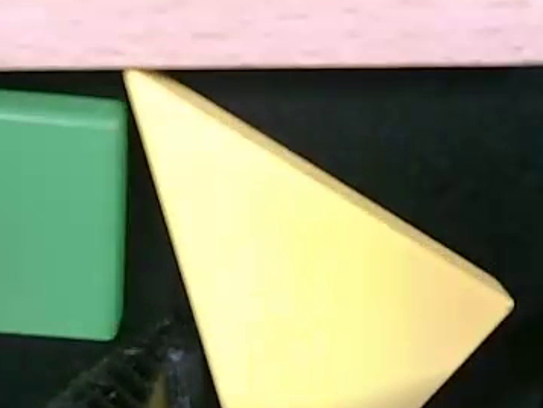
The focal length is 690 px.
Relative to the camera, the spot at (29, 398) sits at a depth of 0.116 m.
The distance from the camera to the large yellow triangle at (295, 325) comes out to 0.108 m.
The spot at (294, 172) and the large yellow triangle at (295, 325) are 0.025 m apart.
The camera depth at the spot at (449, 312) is 0.111 m.
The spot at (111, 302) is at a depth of 0.101 m.
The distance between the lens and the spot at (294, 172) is 0.099 m.
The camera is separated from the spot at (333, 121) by 0.101 m.
